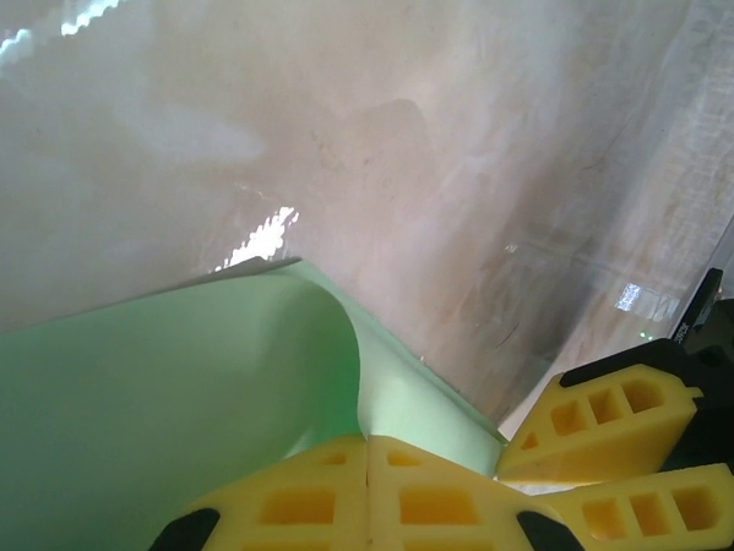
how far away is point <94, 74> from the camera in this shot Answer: It's about 5.3 centimeters away.
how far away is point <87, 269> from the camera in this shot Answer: It's about 5.8 centimeters away.
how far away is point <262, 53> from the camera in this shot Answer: It's about 6.6 centimeters away.
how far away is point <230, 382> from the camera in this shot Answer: It's about 7.8 centimeters away.
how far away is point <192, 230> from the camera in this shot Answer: It's about 6.7 centimeters away.
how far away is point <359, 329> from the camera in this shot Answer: It's about 9.8 centimeters away.
